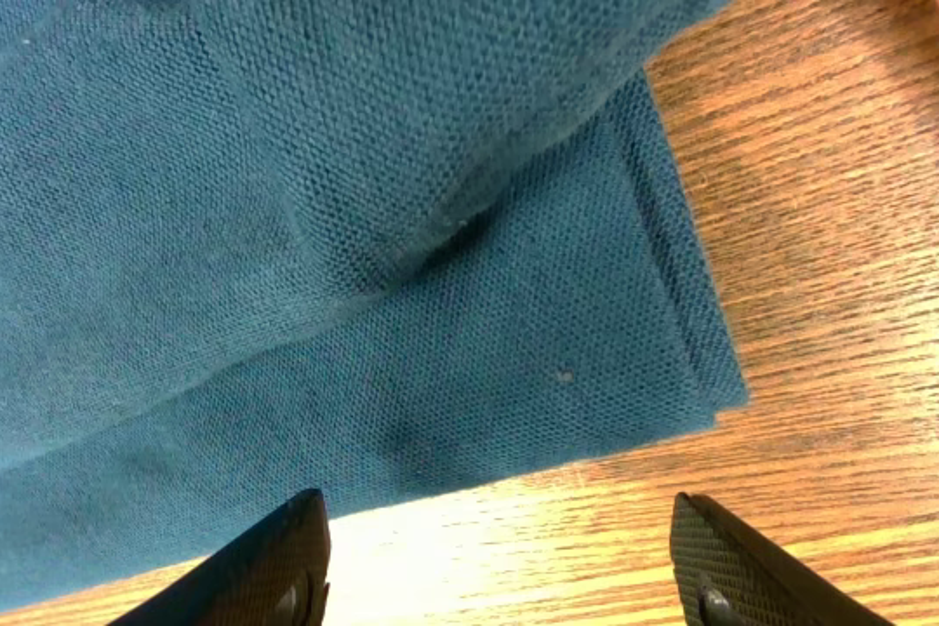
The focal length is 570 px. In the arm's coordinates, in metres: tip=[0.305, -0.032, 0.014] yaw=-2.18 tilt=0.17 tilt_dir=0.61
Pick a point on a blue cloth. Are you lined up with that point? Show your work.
Blue cloth: at (334, 272)
Where the gripper would land: (521, 477)
Gap right in the image: about -0.023 m
Gap up in the image: about 0.044 m
Image right, in the arm's axes = (cos(yaw), sin(yaw)) = (cos(-2.18), sin(-2.18)) = (-0.572, -0.820)
Image up, in the arm's axes = (-sin(yaw), cos(yaw)) = (0.820, -0.572)
Move = gap right * image right + gap up * image up = -0.023 * (-0.572, -0.820) + 0.044 * (0.820, -0.572) = (0.049, -0.006) m
Target = tip + move = (0.305, -0.032) + (0.049, -0.006) = (0.354, -0.038) m
Distance to move = sqrt(0.049^2 + (-0.006)^2) = 0.049 m
Lined up (within 0.02 m)? 0.049 >= 0.02, so no
